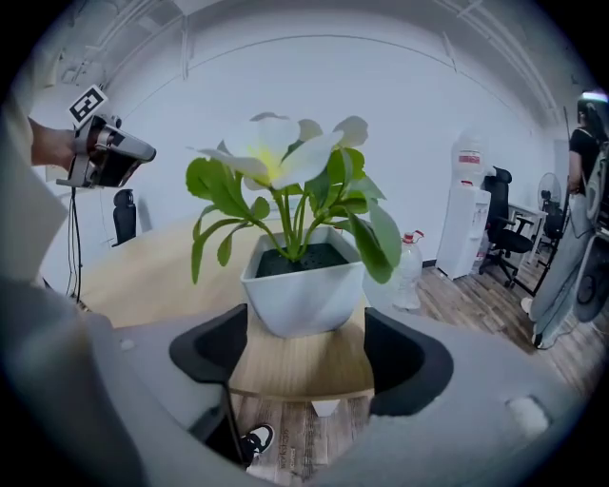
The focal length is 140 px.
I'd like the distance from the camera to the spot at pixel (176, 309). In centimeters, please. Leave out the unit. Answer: 12.0
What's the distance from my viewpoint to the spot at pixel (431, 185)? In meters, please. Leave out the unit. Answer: 0.916
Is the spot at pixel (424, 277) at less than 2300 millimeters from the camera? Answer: yes
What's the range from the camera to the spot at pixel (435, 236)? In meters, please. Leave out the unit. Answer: 1.086
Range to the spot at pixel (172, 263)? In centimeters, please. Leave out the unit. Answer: 21.9
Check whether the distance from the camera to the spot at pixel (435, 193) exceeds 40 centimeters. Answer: yes
